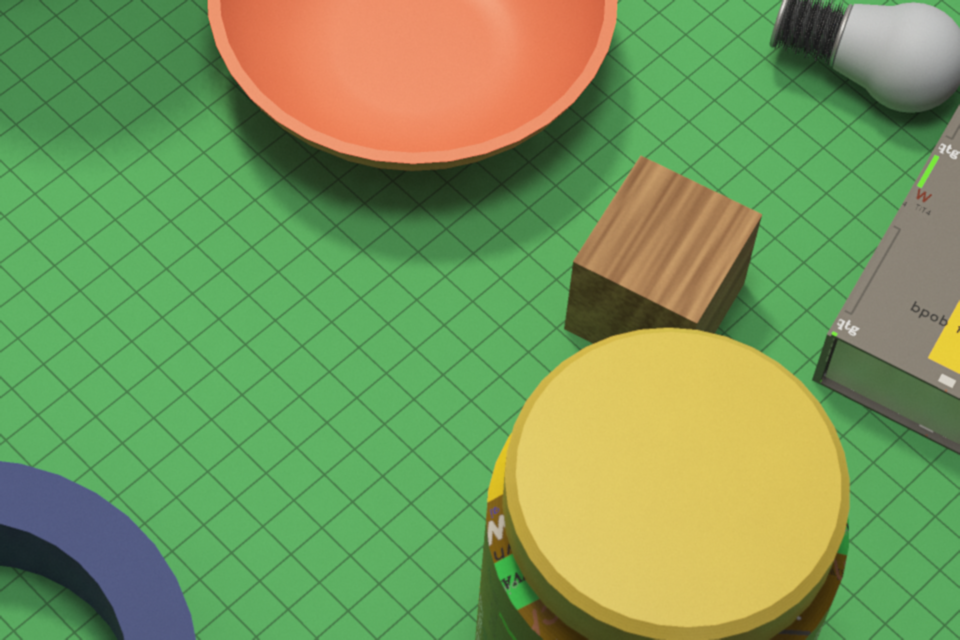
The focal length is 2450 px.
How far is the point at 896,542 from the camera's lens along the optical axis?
0.562 m

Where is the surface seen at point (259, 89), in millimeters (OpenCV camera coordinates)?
(-53, -56, 590)

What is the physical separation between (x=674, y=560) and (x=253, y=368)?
15.9 cm

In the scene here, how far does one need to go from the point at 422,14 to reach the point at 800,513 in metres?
0.217

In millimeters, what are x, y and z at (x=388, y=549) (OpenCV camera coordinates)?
(-21, 52, 557)

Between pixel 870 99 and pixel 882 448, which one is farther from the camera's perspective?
pixel 870 99

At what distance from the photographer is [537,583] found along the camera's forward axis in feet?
1.499

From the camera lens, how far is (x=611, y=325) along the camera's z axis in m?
0.573

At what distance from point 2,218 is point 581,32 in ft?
0.491

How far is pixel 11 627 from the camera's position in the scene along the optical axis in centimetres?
54.5

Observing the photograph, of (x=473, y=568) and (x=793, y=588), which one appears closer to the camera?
(x=793, y=588)

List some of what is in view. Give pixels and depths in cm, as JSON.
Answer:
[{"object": "jar", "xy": [665, 499], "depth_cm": 45.7}]

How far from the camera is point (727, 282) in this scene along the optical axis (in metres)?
0.566

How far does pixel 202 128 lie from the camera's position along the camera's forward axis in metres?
0.611

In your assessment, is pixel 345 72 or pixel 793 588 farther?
pixel 345 72

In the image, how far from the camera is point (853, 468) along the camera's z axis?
57.1 centimetres

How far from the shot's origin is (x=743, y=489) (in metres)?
0.459

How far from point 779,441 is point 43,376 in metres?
0.195
